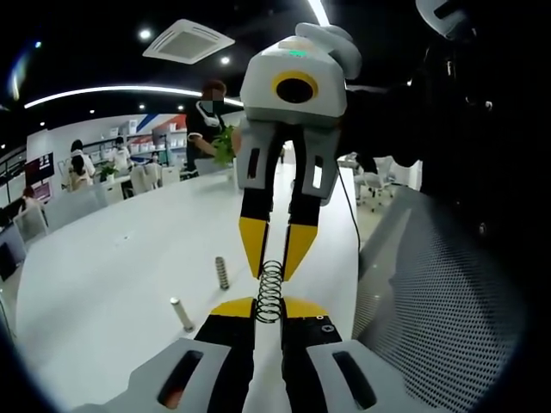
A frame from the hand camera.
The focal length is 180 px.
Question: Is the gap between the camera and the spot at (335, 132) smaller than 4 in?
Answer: No.

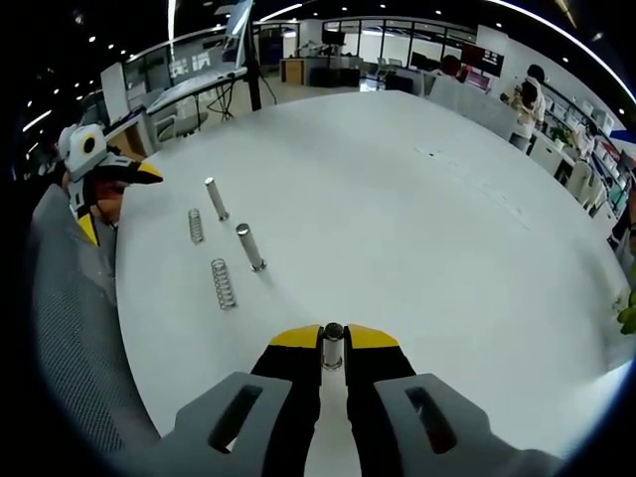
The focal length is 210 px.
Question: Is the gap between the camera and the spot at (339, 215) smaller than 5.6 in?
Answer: No.

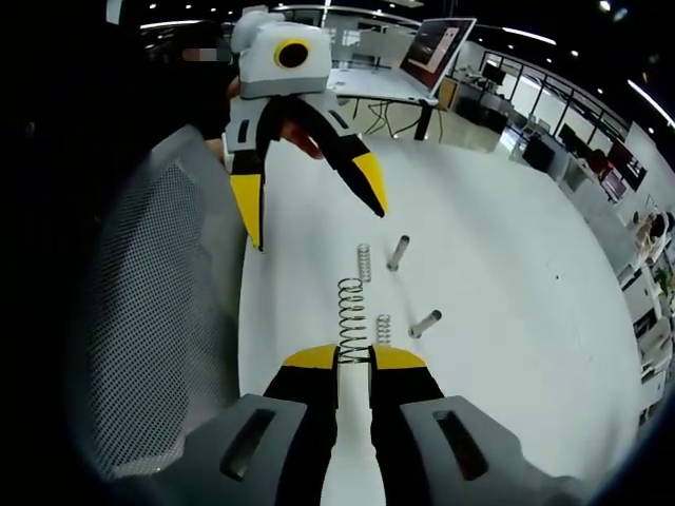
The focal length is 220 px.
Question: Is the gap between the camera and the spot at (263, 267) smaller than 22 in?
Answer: Yes.

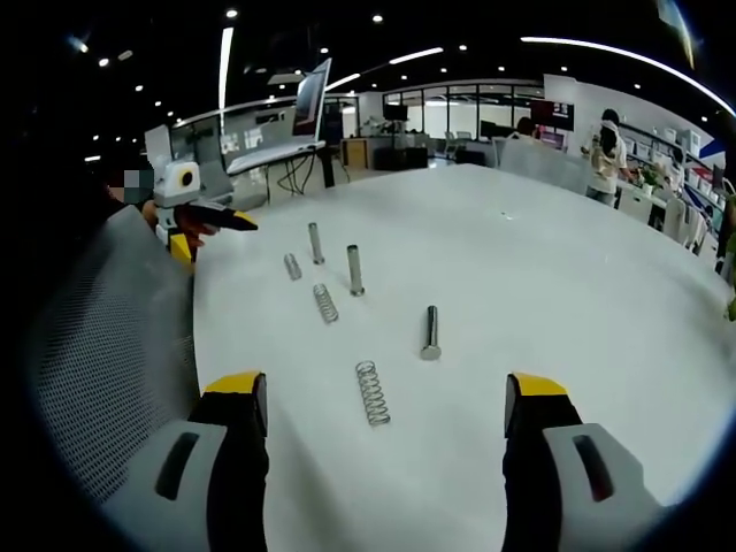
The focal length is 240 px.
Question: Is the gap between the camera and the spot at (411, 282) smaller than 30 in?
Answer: Yes.

